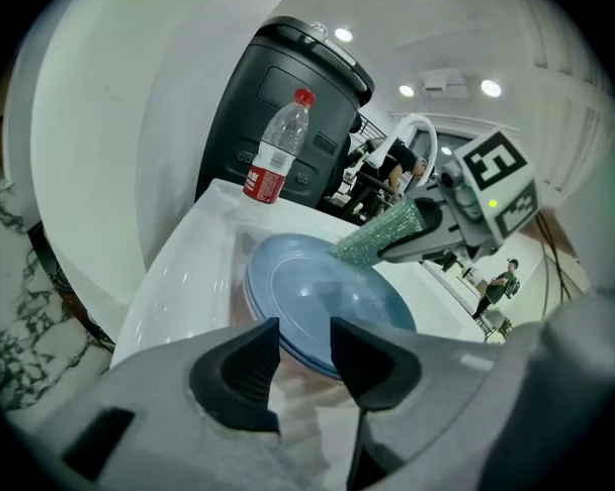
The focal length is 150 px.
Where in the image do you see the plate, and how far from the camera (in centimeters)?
(325, 293), 21.5 centimeters

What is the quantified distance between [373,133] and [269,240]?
784.0cm

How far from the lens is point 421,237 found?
0.152 meters

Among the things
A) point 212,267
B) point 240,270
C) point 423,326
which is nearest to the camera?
point 212,267

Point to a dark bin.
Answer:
[285, 101]

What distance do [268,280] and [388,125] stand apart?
329.38 inches

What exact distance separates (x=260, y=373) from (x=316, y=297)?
12.9 centimetres

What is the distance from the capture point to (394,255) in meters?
0.172

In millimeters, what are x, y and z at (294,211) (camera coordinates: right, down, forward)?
(-29, -79, 346)

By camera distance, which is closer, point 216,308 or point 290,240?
point 216,308

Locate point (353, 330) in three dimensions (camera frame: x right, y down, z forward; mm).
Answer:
(29, 54, 86)

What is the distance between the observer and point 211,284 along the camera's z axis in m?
0.123

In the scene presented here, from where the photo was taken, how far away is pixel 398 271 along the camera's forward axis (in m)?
0.411

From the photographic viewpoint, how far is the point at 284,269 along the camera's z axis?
0.213 m

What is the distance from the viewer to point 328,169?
61.6 cm

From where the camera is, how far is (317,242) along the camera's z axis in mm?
295

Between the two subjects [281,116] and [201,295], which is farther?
[281,116]

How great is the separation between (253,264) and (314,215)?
0.818 feet

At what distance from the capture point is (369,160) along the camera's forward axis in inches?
9.80
